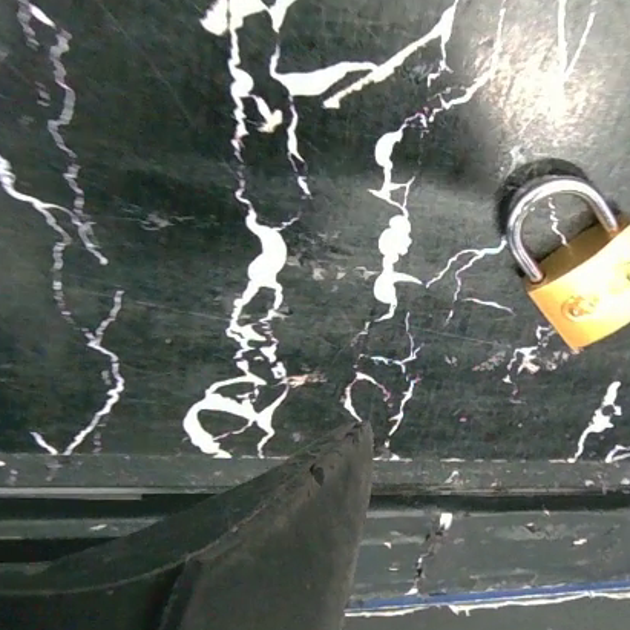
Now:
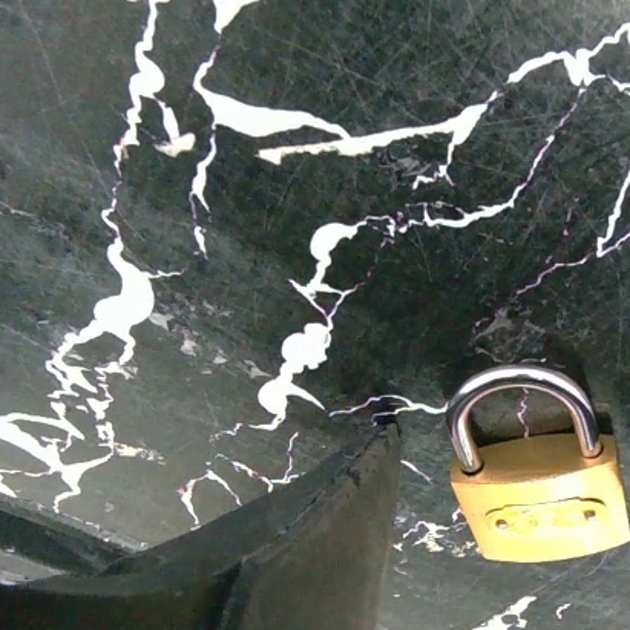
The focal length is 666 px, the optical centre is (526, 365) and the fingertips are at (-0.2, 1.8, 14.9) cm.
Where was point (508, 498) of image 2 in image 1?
[571, 288]
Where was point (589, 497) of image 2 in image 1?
[625, 262]
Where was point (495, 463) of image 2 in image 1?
[552, 269]
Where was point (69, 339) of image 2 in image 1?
[237, 304]
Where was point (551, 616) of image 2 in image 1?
out of view
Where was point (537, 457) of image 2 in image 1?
[579, 250]
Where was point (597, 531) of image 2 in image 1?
out of view
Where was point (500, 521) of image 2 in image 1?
[573, 310]
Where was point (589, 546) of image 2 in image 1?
out of view
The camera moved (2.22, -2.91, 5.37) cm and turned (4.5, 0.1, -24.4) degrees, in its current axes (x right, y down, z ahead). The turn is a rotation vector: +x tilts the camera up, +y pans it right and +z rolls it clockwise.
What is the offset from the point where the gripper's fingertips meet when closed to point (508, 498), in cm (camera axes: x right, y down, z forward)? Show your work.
Same point in image 1: (571, 288)
Lens distortion: small
Without the rotation = (571, 288) rotated by (-4.5, -0.1, 24.4) degrees = (586, 364)
Parallax in y = 364 − 498 = -134 px
Pixels from centre = 364 − 365 = -1 px
Depth = (focal length × move down − pixels from centre × move ahead) ÷ parallax = (666 × (-2.91) − (-1) × 5.37) ÷ (-134) = (-1938.06 − (-5.37)) ÷ (-134) = -1932.69 ÷ (-134) = 14.4 cm
Right of the camera = (x − centre x) × depth ÷ focal length = (508 − 526) × 14.4 ÷ 666 = -0.4 cm
Down from the camera = (y − centre y) × depth ÷ focal length = (498 − 365) × 14.4 ÷ 666 = 2.9 cm
From the fingertips = (right, down, depth) − fingertips = (-0.4, 2.9, 14.4) − (-0.2, 1.8, 14.9) = (-0.2, 1.1, -0.5) cm
Would the fingertips close on that exact spot? yes
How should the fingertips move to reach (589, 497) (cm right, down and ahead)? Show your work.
Same point in image 1: (625, 262)
Lens distortion: small
Without the rotation = (625, 262) rotated by (-4.5, -0.1, 24.4) degrees = (646, 363)
Parallax in y = 363 − 497 = -134 px
Pixels from centre = 363 − 365 = -2 px
Depth = (focal length × move down − pixels from centre × move ahead) ÷ parallax = (666 × (-2.91) − (-2) × 5.37) ÷ (-134) = (-1938.06 − (-10.74)) ÷ (-134) = -1927.32 ÷ (-134) = 14.4 cm
Right of the camera = (x − centre x) × depth ÷ focal length = (589 − 526) × 14.4 ÷ 666 = 1.4 cm
Down from the camera = (y − centre y) × depth ÷ focal length = (497 − 365) × 14.4 ÷ 666 = 2.9 cm
From the fingertips = (right, down, depth) − fingertips = (1.4, 2.9, 14.4) − (-0.2, 1.8, 14.9) = (1.6, 1.1, -0.5) cm
Would the fingertips close on that exact spot? yes
